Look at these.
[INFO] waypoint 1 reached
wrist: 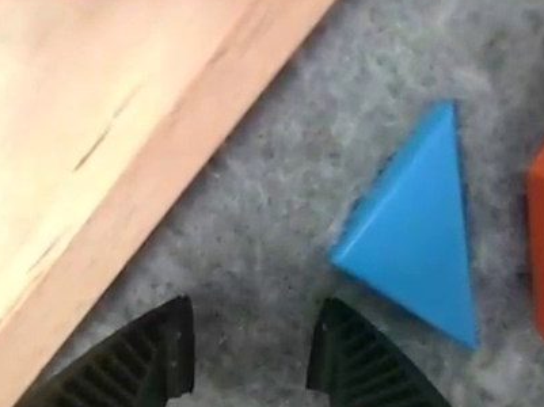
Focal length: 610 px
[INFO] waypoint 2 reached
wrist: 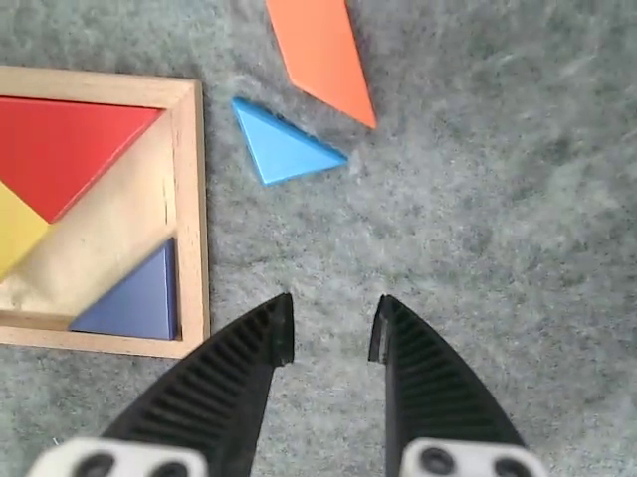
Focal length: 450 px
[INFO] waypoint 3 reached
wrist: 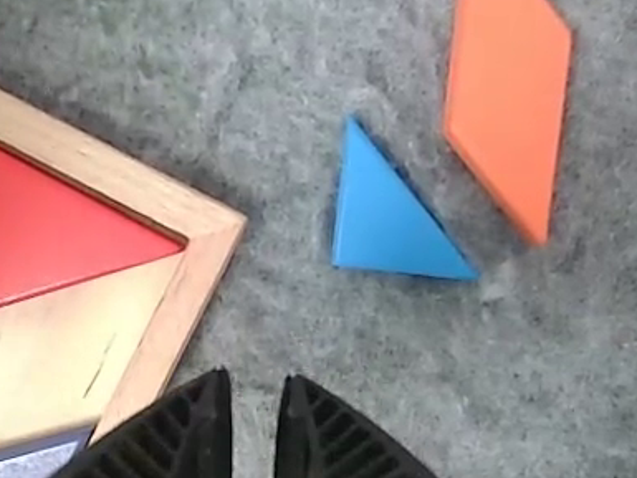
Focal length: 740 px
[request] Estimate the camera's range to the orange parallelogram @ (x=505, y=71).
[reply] 17.1 cm
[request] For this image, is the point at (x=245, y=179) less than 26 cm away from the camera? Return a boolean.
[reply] true
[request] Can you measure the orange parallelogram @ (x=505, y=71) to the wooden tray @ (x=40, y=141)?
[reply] 10.6 cm
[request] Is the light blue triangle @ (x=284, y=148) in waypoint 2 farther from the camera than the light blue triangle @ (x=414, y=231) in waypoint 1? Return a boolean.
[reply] true
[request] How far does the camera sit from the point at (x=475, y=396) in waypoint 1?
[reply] 13.1 cm
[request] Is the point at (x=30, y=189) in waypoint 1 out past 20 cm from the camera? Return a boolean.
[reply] false
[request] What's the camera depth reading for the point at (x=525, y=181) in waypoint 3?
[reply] 17.1 cm
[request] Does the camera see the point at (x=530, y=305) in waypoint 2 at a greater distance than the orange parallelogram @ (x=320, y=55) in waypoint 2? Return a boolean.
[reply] true
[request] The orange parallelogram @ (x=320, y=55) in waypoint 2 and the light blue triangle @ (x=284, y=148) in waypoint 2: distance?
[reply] 3.5 cm
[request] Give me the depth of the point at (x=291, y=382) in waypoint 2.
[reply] 21.6 cm
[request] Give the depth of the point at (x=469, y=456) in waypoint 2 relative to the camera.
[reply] 7.4 cm
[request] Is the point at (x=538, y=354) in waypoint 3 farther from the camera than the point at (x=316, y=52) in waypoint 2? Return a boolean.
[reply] true
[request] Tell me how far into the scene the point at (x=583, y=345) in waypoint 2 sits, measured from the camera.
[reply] 20.1 cm
